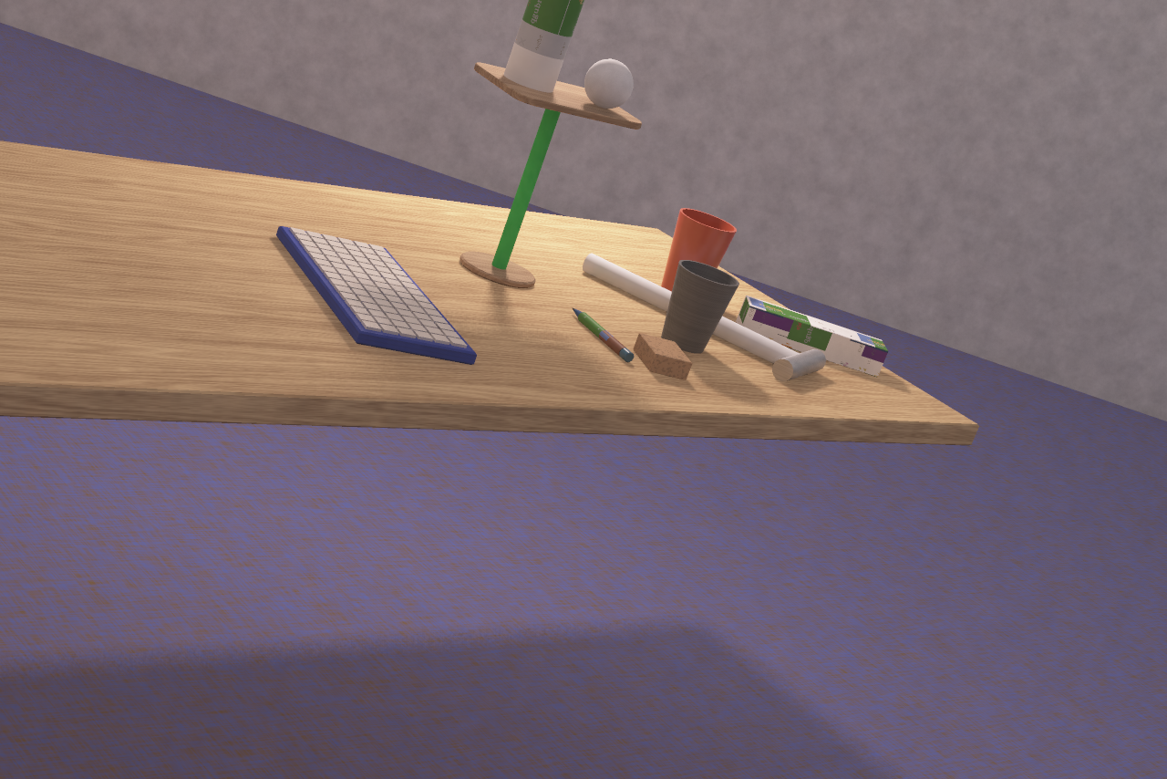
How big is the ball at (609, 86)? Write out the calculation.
Real size: about 5.5 cm
Endpoints: (609, 59), (609, 108)
Apparent size = 108 - 59 = 49 px
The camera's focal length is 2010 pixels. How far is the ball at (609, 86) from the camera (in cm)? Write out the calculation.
Depth = focal length * real size / apparent size = 2010 * 5.5 / 49 = 225.6 cm
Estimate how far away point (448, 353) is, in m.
2.009
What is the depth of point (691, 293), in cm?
232.3
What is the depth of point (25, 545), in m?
2.694
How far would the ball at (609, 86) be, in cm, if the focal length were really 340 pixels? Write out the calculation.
Depth = focal length * real size / apparent size = 340 * 5.5 / 49 = 38.2 cm
